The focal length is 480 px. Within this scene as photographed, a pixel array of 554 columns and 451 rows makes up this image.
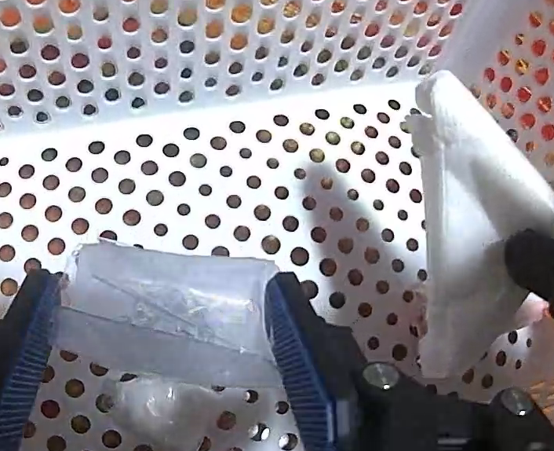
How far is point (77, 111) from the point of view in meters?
0.20

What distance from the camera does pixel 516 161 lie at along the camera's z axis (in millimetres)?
138

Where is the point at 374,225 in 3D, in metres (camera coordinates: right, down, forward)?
(0.047, 0.001, 0.228)

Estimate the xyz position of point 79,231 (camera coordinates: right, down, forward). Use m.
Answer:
(-0.085, 0.004, 0.197)

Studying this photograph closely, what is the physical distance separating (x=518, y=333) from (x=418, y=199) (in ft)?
0.30

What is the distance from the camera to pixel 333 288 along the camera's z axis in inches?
8.37

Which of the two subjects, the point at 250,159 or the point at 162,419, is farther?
the point at 250,159

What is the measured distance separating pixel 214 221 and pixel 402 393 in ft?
0.47

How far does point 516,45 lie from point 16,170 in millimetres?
254

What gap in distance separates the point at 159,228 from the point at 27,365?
0.12 m

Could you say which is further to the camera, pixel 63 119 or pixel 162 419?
pixel 63 119

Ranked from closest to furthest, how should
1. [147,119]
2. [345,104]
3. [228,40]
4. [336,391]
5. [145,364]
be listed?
[336,391] → [145,364] → [228,40] → [147,119] → [345,104]

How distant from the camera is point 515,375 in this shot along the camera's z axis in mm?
221

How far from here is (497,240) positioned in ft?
0.48

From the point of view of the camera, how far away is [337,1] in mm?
201

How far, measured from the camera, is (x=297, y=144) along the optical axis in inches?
9.22

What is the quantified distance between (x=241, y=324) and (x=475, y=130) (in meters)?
0.09

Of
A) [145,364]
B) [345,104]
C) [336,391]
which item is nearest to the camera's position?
[336,391]

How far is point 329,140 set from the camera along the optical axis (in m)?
0.24

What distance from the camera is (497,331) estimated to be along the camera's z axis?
157 millimetres

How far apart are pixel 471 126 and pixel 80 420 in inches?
7.01

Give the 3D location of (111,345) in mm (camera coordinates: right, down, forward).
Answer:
(-38, 29, 107)

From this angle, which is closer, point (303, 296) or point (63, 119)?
point (303, 296)
